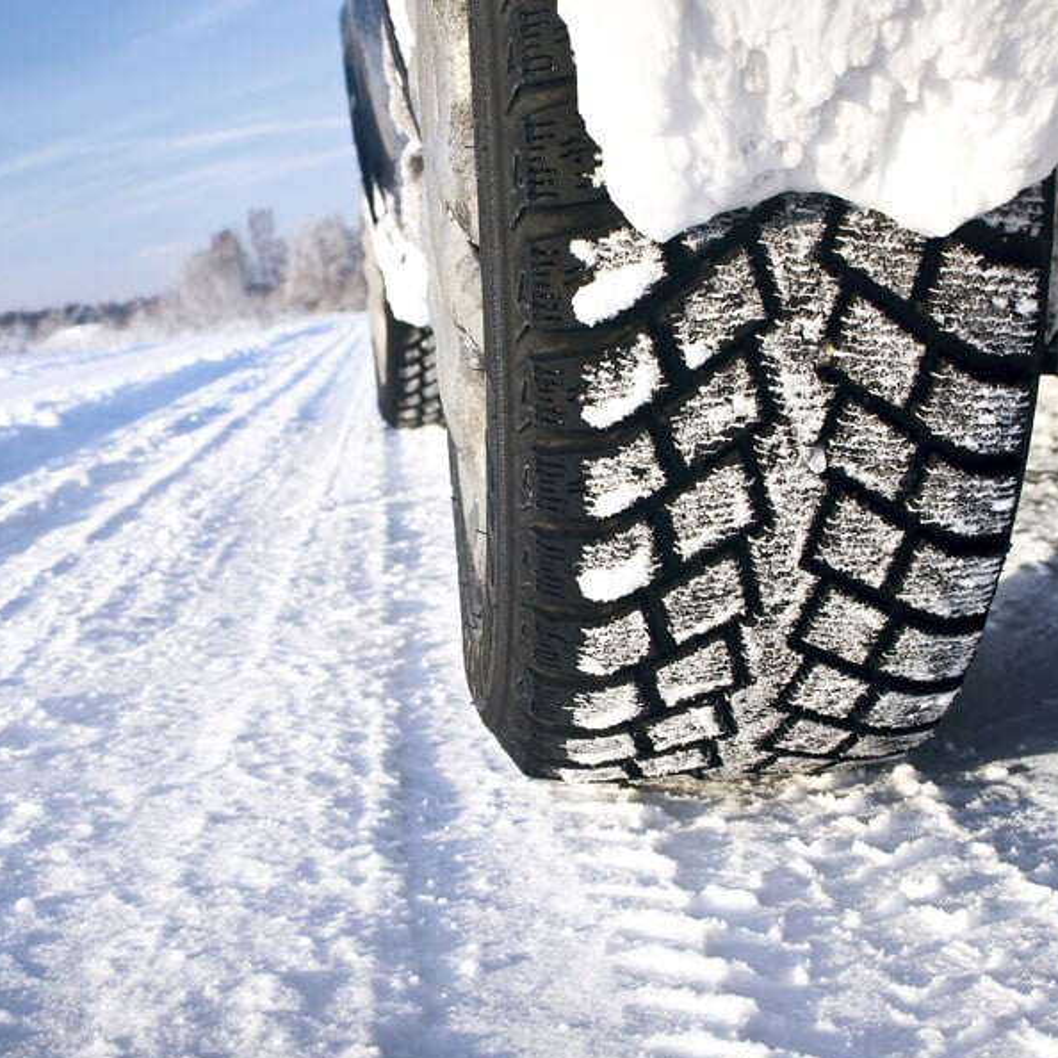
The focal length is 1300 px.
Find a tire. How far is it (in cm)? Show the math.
Pixel: (399, 358)
Edges: (366, 223), (419, 424)
Size in pixels = sqrt((419 - 366)^2 + (424 - 223)^2) = 208 px
Actual size ≈ 42.0 cm
Distance = focal length * actual size / size in pixels = 1300 * 42.0 / 208 = 262.5 cm
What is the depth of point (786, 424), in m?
0.717
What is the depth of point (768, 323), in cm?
70.3
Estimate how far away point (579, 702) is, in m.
0.787
